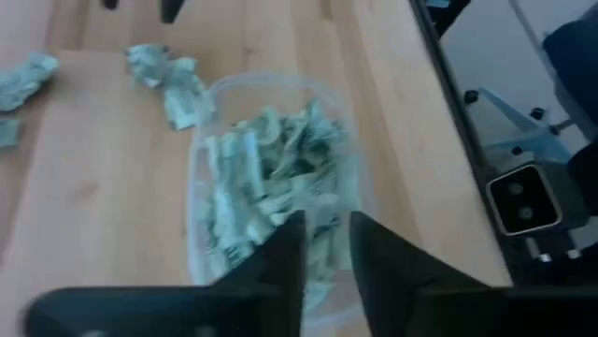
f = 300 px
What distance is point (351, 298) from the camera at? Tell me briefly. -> The camera sees point (351, 298) at a depth of 19.1 centimetres.
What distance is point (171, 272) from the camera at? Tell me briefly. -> The camera sees point (171, 272) at a depth of 17.4 centimetres.
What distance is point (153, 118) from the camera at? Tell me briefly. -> The camera sees point (153, 118) at a depth of 21.1 centimetres.
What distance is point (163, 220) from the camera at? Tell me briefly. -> The camera sees point (163, 220) at a depth of 18.5 centimetres.
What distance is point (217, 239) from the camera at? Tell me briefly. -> The camera sees point (217, 239) at a depth of 15.4 centimetres.
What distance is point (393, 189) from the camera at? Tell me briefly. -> The camera sees point (393, 189) at a depth of 23.0 centimetres.
